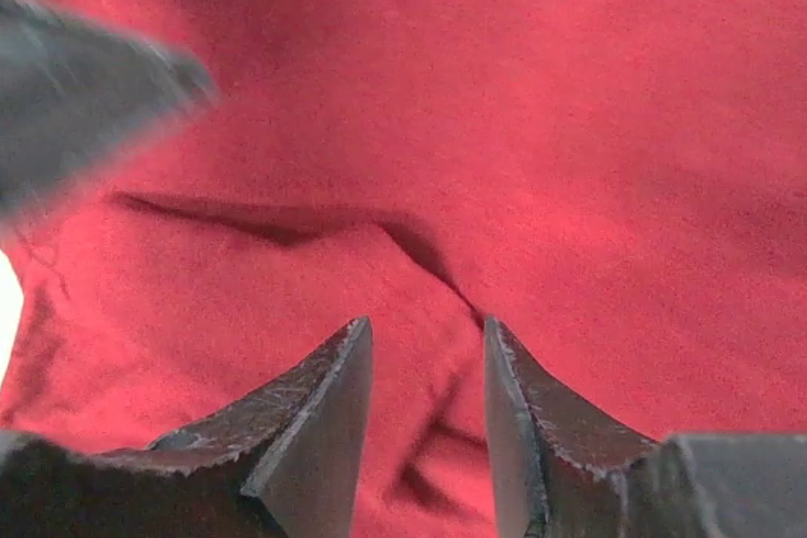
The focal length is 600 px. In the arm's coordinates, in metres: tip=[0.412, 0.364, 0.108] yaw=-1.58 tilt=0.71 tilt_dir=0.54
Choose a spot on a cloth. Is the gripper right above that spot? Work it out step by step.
Cloth: pixel (632, 112)
Spot straight below the gripper: (531, 250)
Offset right in the picture ~ 0.034 m
Offset up in the picture ~ 0.051 m
Picture right, in the arm's axes = (cos(yaw), sin(yaw)) = (cos(-1.58), sin(-1.58)) = (-0.009, -1.000)
Picture up, in the arm's axes = (-sin(yaw), cos(yaw)) = (1.000, -0.009)
Move = offset right * picture right + offset up * picture up = 0.034 * (-0.009, -1.000) + 0.051 * (1.000, -0.009) = (0.051, -0.034) m
New position = tip + move = (0.412, 0.364) + (0.051, -0.034) = (0.463, 0.330) m
Distance to move = sqrt(0.051**2 + (-0.034)**2) = 0.061 m
Lined up (within 0.02 m)? 0.061 >= 0.02, so no
